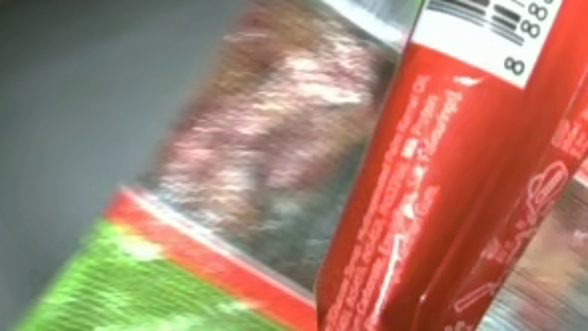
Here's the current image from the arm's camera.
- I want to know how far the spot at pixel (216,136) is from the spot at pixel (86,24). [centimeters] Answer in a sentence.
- That's roughly 4.5 cm.
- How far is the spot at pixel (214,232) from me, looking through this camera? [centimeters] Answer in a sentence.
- The depth is 17.1 cm.
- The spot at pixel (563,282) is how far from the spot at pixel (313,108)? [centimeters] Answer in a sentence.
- That's roughly 8.7 cm.
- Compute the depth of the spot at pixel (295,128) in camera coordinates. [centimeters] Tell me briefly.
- Around 17.3 cm.
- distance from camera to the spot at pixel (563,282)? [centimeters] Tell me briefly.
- 17.8 cm, roughly.
